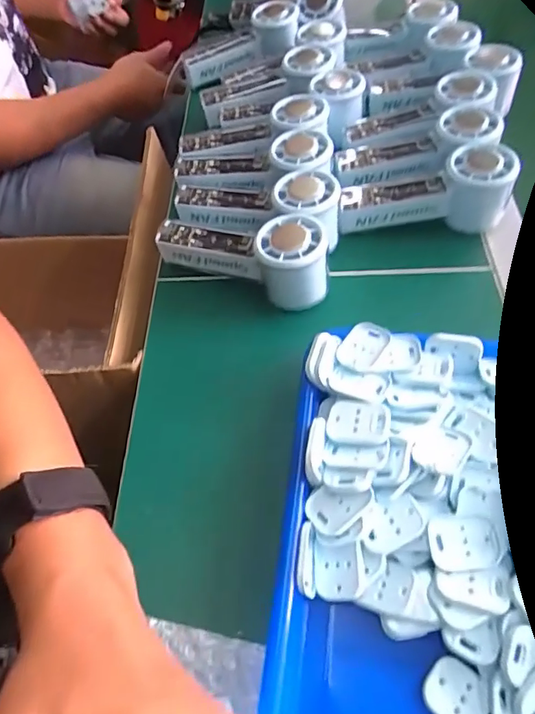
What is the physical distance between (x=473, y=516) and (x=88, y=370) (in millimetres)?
297

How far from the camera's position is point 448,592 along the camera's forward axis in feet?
0.92

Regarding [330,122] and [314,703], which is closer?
[314,703]

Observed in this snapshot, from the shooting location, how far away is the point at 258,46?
606mm

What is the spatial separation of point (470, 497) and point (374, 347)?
0.388ft

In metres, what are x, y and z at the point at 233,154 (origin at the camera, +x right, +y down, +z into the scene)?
(-0.033, -0.197, 0.494)

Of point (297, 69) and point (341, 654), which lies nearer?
point (341, 654)

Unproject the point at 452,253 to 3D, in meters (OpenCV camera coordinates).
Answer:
(0.164, -0.092, 0.449)

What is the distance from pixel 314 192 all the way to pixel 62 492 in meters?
0.30

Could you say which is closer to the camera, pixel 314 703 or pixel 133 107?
pixel 314 703

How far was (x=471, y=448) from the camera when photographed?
12.39 inches

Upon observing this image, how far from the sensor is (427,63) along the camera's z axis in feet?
1.81

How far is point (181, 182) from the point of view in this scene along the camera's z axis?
1.580 feet

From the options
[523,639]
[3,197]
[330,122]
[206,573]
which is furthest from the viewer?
[3,197]

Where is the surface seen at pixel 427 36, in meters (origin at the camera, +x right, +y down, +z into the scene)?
(0.174, -0.347, 0.549)

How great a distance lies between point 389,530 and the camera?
0.30 m

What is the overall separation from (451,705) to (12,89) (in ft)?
2.88

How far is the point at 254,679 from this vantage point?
0.28m

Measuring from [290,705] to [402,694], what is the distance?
62 millimetres

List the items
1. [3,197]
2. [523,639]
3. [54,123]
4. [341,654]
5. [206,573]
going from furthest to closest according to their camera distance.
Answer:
[3,197] → [54,123] → [206,573] → [341,654] → [523,639]

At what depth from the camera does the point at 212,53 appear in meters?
0.62

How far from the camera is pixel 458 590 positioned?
279 mm

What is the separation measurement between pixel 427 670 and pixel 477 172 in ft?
1.20
